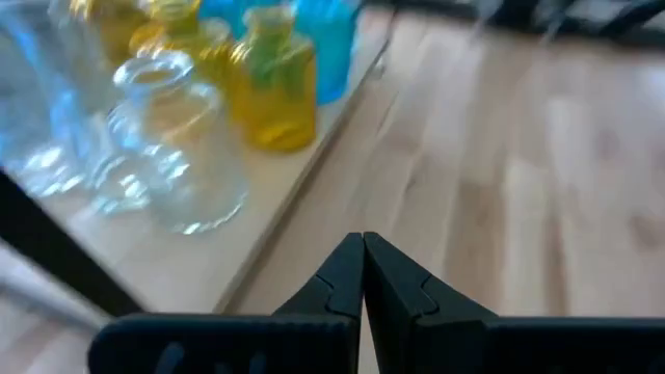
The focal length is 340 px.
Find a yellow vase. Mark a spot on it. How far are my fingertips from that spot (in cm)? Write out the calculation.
Where the fingertips would meet: at (365, 249), depth ≈ 11.0 cm
Yellow vase: at (273, 68), depth ≈ 22.2 cm
Ahead = object depth - fingertip depth = 22.2 - 11.0 = 11.2 cm
Right of the fingertips ≈ -5.0 cm
Down from the fingertips ≈ -10.0 cm
Distance = √(ahead² + right² + down²) = √(11.2² + (-5.0)² + (-10.0)²) = 15.8 cm
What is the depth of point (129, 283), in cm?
18.9
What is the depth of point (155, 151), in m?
0.178
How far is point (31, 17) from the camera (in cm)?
16.6
